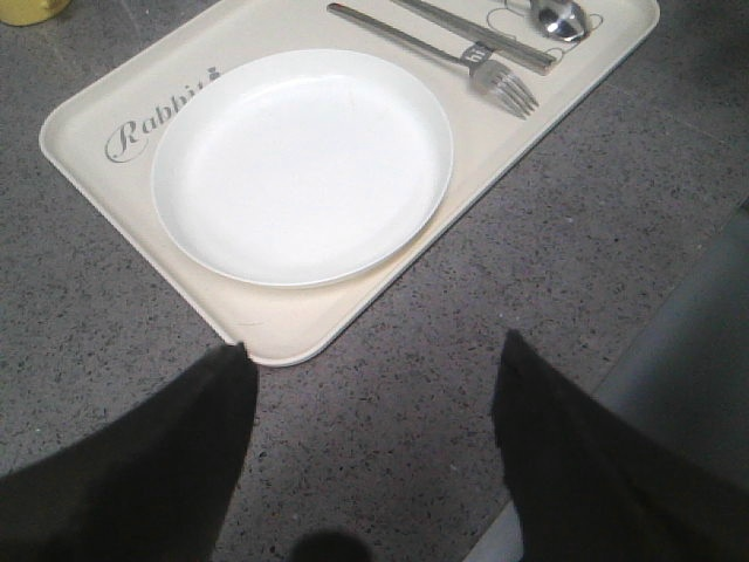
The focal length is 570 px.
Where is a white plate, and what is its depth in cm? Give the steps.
Location: (306, 166)
Edges: (155, 198), (451, 138)
Apparent span = √((451 − 155)² + (198 − 138)²) = 302 px
Actual span ≈ 18.2 cm
Distance from the camera = focal length × actual span / apparent span = 570 × 18.2 / 302 = 34.4 cm
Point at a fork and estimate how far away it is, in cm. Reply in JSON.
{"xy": [493, 79], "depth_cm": 37.4}
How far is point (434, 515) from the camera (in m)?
0.261
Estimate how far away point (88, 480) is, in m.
0.069
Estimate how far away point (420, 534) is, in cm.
25.8
